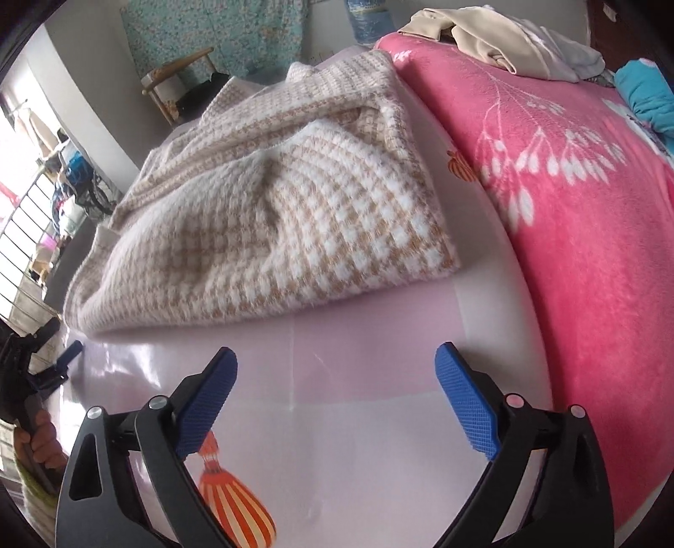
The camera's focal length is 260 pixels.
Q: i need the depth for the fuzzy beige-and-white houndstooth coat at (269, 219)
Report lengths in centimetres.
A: Approximately 16.5 cm.
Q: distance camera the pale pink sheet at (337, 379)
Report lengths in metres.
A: Approximately 0.113 m.
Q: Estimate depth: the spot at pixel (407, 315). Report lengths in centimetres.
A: Approximately 11.9 cm.
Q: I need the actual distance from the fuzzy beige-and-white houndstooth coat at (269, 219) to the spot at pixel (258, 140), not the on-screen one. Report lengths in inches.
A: Approximately 5.6 in.
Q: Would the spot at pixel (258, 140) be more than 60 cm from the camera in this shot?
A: No.
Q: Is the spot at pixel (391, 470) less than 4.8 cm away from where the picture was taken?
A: No.
